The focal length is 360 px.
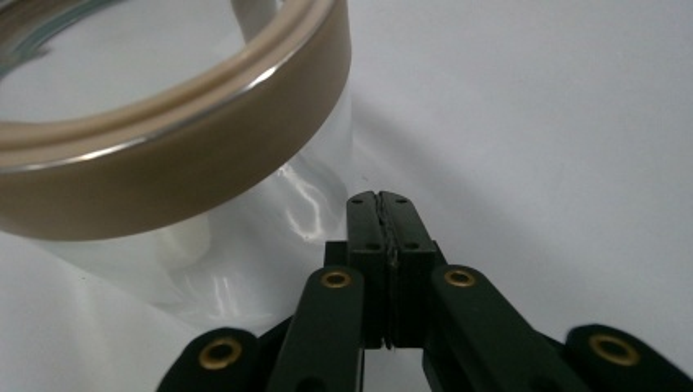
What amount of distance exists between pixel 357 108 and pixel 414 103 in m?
0.03

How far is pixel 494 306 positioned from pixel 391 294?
22 millimetres

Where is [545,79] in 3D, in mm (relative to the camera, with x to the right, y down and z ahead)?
(98, -57, 174)

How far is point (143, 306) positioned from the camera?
0.403 ft

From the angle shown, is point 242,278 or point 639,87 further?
point 639,87

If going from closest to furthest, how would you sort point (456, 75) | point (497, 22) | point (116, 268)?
point (116, 268), point (456, 75), point (497, 22)

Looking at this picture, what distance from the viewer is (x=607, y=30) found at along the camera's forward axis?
0.19 metres

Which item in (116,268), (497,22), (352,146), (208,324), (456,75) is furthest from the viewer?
(497,22)

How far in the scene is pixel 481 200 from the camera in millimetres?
139

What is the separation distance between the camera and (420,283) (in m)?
0.07

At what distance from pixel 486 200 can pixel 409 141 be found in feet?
0.14

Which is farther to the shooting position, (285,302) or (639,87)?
(639,87)

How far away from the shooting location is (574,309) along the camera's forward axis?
0.380 ft

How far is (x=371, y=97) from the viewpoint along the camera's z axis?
172 mm

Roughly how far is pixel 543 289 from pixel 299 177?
0.305 ft

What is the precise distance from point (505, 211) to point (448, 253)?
0.03 meters

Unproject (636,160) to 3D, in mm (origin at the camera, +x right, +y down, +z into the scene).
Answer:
(121, -14, 146)

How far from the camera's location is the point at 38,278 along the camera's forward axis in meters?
0.13

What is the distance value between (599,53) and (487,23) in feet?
0.19

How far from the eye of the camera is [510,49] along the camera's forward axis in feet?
0.61

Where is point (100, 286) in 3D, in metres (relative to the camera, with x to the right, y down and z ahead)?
(-0.089, 0.033, 0.127)

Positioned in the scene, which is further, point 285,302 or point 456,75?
point 456,75

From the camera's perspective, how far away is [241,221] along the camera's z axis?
118 mm
